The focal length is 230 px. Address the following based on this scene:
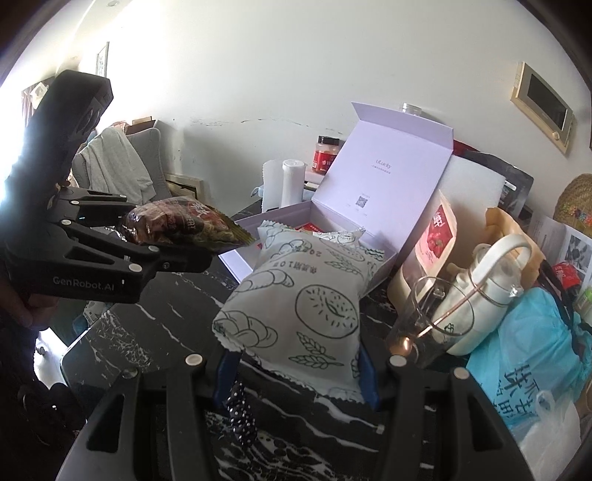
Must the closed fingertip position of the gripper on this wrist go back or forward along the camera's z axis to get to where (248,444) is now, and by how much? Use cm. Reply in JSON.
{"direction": "forward", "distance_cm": 3.6}

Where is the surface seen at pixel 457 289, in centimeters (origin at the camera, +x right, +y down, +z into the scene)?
(21.0, 4.3, 23.7)

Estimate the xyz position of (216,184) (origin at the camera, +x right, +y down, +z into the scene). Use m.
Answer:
(-0.338, -0.312, 0.912)

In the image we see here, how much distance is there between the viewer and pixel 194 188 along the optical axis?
969 mm

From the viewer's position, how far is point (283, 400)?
22.3cm

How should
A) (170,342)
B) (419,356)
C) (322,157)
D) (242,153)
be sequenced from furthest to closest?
(242,153) > (322,157) > (170,342) > (419,356)

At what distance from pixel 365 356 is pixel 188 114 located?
3.547 feet

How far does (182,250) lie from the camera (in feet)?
0.458

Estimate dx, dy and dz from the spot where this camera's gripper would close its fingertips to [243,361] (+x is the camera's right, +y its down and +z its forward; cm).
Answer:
(-6.5, 9.5, 12.8)

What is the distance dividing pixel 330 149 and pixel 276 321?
0.593 metres

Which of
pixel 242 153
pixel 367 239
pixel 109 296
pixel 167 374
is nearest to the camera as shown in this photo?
pixel 167 374

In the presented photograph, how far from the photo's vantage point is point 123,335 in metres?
0.250

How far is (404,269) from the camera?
0.334 metres

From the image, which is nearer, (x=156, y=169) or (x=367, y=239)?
(x=367, y=239)

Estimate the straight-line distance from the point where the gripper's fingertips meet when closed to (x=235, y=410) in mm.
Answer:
148

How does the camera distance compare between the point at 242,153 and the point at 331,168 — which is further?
the point at 242,153

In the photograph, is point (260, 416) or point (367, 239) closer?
point (260, 416)

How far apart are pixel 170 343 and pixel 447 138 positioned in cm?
54.9

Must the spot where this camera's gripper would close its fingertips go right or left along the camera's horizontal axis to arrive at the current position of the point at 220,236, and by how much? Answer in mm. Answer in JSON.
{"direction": "left", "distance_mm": 55}

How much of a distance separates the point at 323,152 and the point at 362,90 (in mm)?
221

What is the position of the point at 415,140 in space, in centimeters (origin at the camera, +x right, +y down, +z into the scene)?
(23.6, -22.5, 35.8)

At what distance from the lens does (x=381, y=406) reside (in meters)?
0.061

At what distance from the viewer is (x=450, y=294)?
243mm

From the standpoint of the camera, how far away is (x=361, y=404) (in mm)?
221

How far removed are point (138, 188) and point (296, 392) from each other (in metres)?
0.949

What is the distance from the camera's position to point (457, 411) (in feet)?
0.144

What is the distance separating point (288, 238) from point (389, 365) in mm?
85
